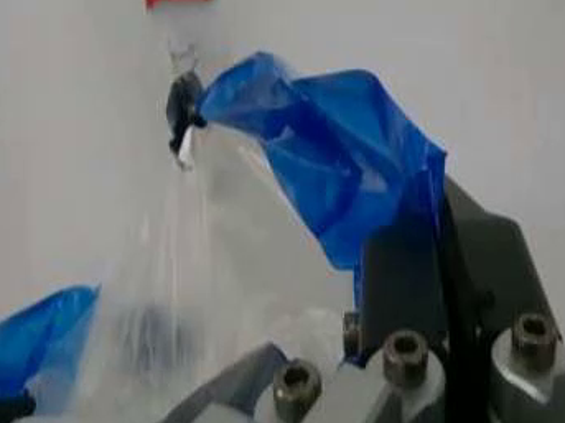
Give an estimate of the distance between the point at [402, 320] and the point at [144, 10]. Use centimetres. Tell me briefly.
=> About 41.6 cm, straight-line.
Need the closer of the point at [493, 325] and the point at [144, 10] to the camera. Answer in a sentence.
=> Pretty sure it's the point at [493, 325].
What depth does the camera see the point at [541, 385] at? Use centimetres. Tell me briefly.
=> Roughly 8.2 cm.
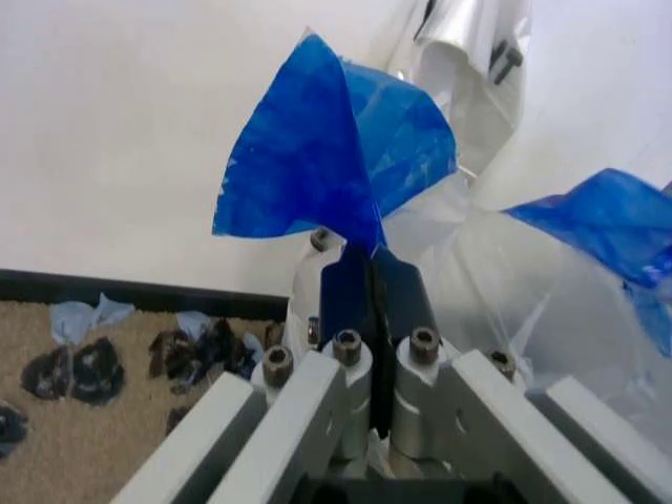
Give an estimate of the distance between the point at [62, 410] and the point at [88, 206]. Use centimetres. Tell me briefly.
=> About 21.2 cm, straight-line.
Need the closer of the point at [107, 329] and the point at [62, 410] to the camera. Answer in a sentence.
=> Pretty sure it's the point at [62, 410].
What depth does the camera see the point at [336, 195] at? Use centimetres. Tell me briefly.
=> Roughly 13.9 cm.
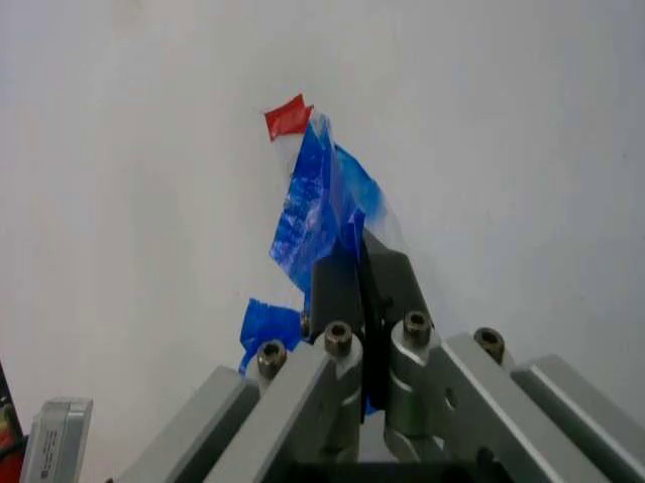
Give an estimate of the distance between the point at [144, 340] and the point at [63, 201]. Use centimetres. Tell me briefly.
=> About 23.7 cm, straight-line.
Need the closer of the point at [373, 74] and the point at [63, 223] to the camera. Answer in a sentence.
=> Pretty sure it's the point at [373, 74].
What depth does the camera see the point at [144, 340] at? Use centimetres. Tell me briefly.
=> Roughly 57.1 cm.
